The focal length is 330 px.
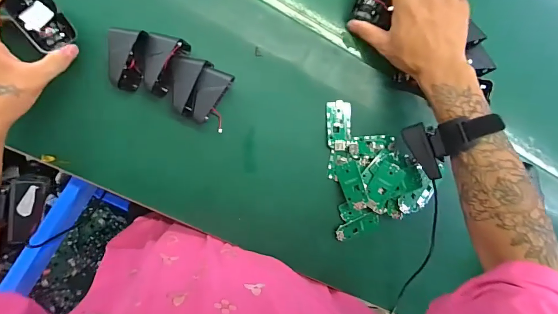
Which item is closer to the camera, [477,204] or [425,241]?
[477,204]

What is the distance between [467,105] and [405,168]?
0.116 metres

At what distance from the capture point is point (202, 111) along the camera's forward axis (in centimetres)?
38.5

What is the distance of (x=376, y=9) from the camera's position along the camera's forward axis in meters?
0.428

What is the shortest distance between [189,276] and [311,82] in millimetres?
274

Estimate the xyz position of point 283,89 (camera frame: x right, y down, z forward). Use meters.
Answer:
(0.006, -0.087, 0.429)

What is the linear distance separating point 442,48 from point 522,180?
162mm

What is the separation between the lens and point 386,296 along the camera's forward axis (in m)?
0.495

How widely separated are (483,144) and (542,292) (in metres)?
0.146

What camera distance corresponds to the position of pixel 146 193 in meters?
0.419

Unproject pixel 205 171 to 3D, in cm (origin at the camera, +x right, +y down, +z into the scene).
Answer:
(-9.5, 1.9, 43.4)

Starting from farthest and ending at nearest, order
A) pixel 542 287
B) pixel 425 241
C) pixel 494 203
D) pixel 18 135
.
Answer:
pixel 425 241, pixel 18 135, pixel 494 203, pixel 542 287

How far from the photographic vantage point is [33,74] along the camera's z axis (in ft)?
1.129

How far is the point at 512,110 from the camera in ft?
3.910

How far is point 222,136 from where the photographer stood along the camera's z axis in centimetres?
42.9

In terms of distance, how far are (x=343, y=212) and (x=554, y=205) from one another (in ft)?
1.149

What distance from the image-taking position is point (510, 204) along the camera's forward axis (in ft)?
1.087

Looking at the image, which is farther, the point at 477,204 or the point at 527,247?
the point at 477,204

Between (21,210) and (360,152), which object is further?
(360,152)

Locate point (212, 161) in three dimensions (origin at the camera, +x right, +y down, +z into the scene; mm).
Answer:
(-86, 6, 433)

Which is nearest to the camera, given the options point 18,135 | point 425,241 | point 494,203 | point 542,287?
point 542,287

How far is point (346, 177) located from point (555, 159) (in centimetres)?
105.7

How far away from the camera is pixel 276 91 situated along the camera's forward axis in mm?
429
